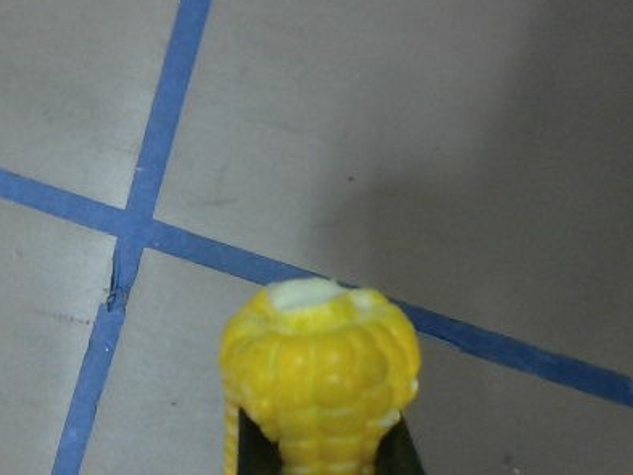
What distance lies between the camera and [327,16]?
0.232 meters

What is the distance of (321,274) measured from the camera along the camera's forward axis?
0.831 feet

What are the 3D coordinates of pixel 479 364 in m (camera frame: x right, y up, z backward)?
(0.054, -0.042, -0.258)

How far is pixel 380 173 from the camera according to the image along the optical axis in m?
0.244

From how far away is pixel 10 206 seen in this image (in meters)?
0.252

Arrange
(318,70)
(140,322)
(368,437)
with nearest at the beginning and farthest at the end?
1. (368,437)
2. (318,70)
3. (140,322)

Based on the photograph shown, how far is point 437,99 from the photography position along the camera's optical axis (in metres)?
0.237

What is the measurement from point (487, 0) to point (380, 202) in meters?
0.071

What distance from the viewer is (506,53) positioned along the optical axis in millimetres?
233

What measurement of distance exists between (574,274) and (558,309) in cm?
1.3

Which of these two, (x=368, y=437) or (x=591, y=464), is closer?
(x=368, y=437)

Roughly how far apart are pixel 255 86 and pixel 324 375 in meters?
0.128

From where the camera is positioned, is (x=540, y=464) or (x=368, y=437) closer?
(x=368, y=437)

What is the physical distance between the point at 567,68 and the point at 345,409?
0.146m

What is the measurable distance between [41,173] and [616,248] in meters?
0.191

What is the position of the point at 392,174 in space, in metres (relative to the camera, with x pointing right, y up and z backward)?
(0.024, 0.020, -0.244)

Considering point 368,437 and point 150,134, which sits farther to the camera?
point 150,134

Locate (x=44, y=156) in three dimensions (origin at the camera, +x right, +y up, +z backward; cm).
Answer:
(-9.3, 2.7, -24.8)

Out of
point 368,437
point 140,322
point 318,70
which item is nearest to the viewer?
point 368,437

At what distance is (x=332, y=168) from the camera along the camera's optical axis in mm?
244

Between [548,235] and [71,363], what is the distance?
0.169m

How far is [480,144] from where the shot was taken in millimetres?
240

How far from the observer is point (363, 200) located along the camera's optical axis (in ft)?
0.808
